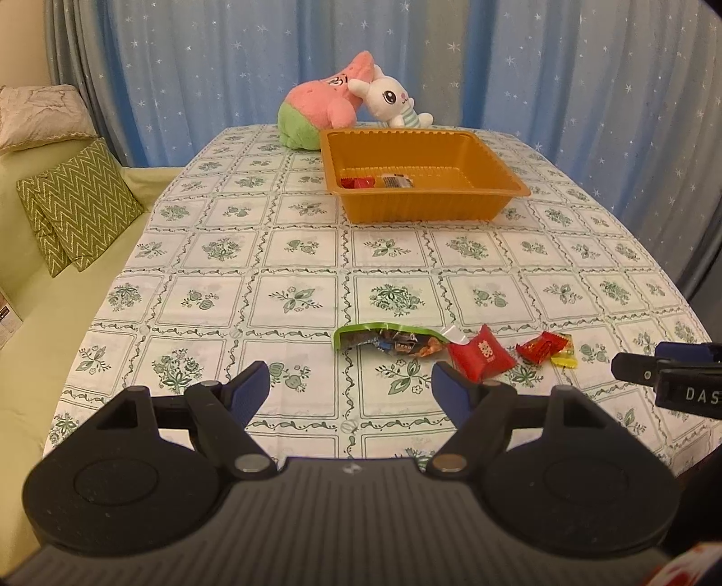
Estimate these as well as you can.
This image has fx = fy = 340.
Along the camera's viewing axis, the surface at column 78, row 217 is 82.8 cm out.
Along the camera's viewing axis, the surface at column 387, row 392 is 25.6 cm out.
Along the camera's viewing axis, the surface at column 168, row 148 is 110.9 cm out.
